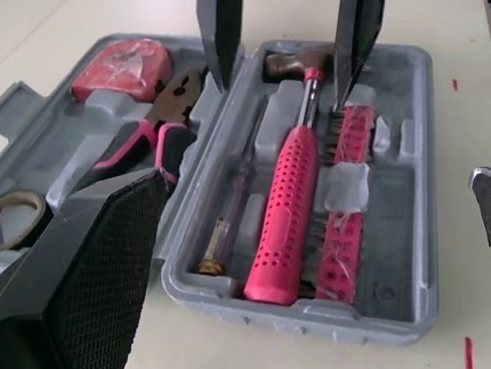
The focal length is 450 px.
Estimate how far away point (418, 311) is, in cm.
17.9
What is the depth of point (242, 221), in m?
0.226
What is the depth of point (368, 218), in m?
0.226
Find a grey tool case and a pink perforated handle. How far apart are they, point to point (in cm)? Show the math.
Grey tool case: at (57, 136), depth: about 27.9 cm
Pink perforated handle: at (273, 282), depth: about 18.9 cm
Offset across the image: about 15.3 cm
Depth offset = 27.9 - 18.9 = 9.0 cm
Total distance = sqrt(offset across the image^2 + depth offset^2) = sqrt(15.3^2 + 9.0^2) = 17.8 cm
